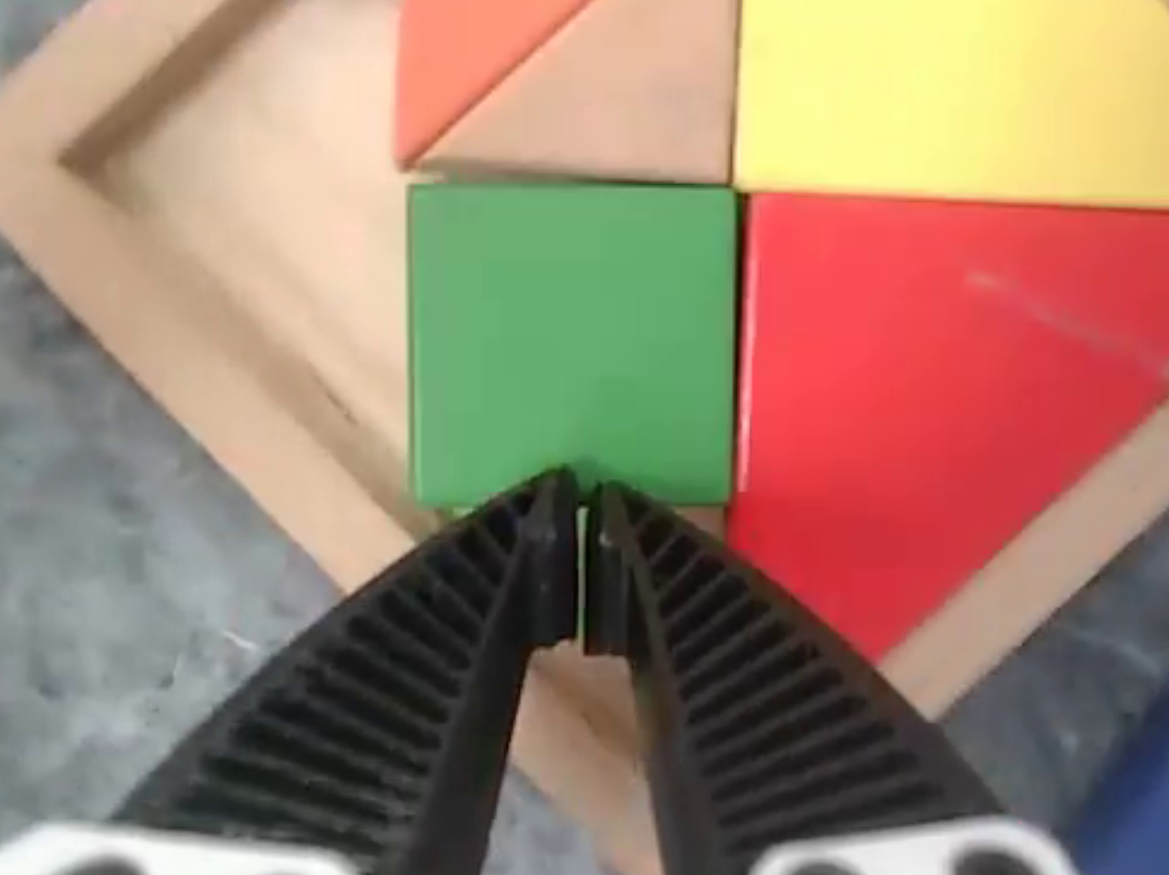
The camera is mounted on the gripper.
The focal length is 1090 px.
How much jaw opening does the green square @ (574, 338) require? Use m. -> Best guess: 0.037 m.
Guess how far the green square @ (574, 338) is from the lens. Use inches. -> It's roughly 4.9 in from the lens.
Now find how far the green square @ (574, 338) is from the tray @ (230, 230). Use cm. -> About 4.3 cm, straight-line.
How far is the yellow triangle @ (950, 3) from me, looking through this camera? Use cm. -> It's 12.2 cm away.
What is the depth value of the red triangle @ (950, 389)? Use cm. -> About 12.5 cm from the camera.
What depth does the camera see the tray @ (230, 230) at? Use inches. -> That's 5.1 in.
